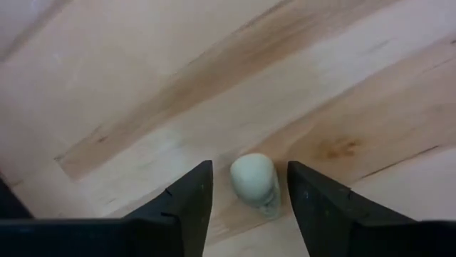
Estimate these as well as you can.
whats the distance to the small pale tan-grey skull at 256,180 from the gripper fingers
0.8 centimeters
